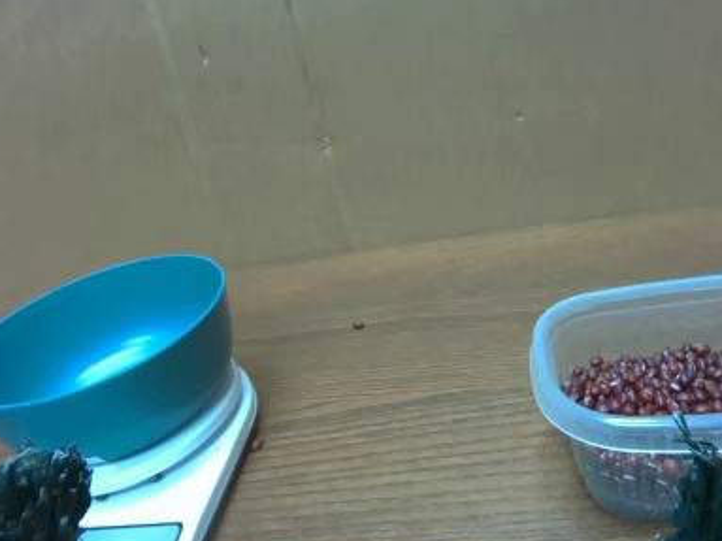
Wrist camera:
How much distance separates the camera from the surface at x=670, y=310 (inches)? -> 13.0 inches
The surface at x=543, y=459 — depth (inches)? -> 13.3 inches
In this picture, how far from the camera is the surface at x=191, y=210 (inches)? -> 26.6 inches
